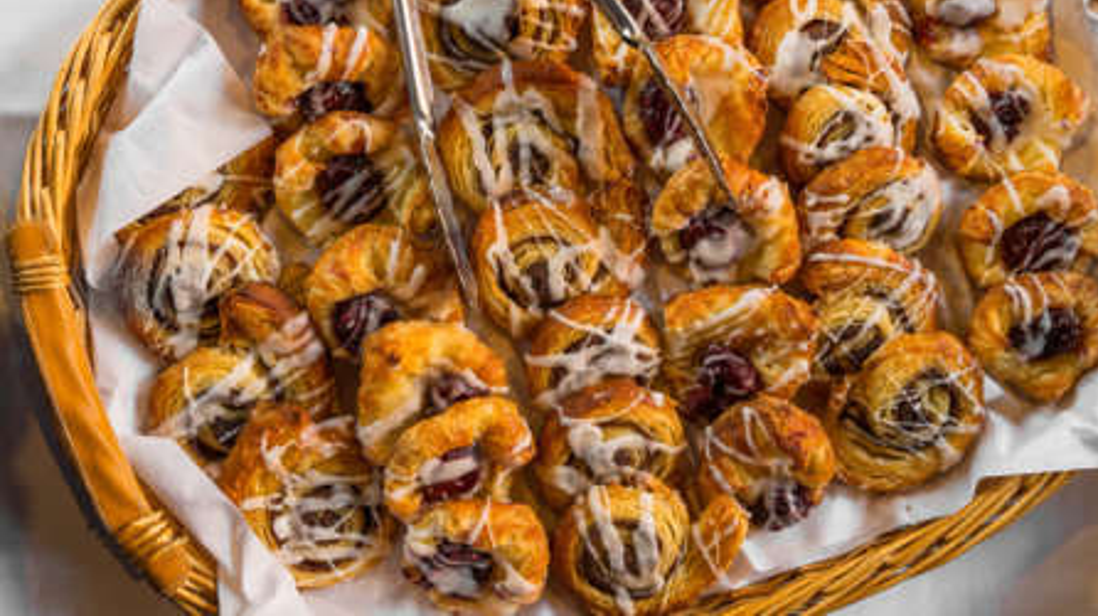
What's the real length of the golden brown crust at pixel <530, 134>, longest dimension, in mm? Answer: 69
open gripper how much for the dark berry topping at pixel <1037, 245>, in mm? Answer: 31
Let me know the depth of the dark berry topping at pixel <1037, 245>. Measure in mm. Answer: 775
